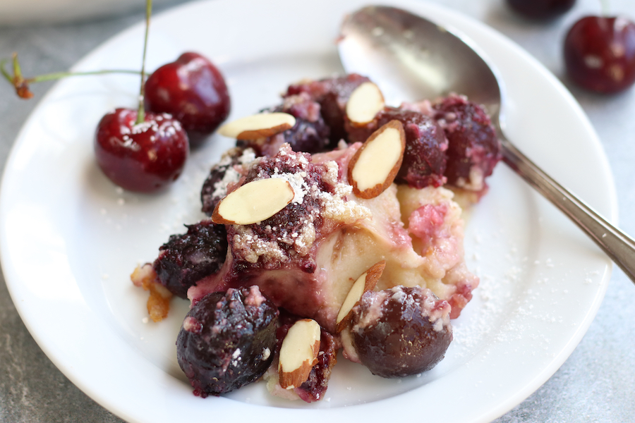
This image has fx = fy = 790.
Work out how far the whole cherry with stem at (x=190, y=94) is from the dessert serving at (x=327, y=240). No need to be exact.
around 0.07 m
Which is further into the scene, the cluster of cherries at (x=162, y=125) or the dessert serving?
the cluster of cherries
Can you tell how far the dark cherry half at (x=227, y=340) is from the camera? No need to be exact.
around 0.16 m
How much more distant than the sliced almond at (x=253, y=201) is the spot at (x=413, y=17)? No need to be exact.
around 0.07 m
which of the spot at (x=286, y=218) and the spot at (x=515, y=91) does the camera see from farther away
the spot at (x=515, y=91)
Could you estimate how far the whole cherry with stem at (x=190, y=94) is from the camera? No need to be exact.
around 0.22 m
